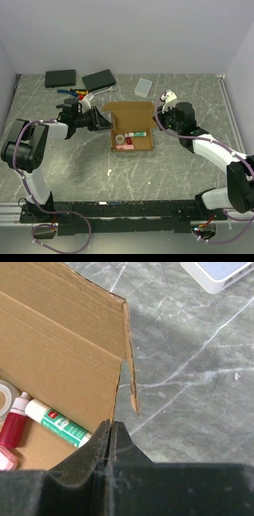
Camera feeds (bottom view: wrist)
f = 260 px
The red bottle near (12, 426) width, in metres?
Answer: Approximately 0.020 metres.
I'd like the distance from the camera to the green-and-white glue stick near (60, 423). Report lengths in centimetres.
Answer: Approximately 24.7 centimetres.
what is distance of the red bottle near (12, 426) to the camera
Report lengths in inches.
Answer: Approximately 10.3 inches.
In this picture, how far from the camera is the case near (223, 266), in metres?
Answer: Approximately 0.299 metres.
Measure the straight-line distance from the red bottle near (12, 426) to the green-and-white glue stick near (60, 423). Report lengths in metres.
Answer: Approximately 0.054 metres.
